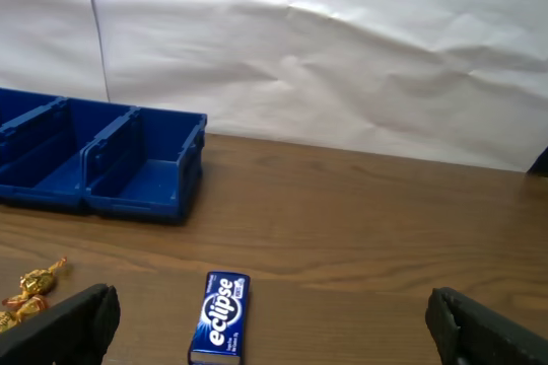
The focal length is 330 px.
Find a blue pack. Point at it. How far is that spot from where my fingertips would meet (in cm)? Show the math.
Where the fingertips would meet: pixel (277, 287), depth ~ 9.9 cm
Blue pack: pixel (215, 346), depth ~ 23.9 cm
Forward = object depth - fingertip depth = 23.9 - 9.9 = 14.0 cm
Right of the fingertips ~ -4.4 cm
Down from the fingertips ~ 8.5 cm
Straight-line distance = sqrt(forward**2 + right**2 + down**2) = sqrt(14.0**2 + (-4.4)**2 + 8.5**2) = 17.0 cm
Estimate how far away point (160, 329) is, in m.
0.268
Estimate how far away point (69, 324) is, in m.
0.072
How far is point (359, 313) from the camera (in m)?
0.307
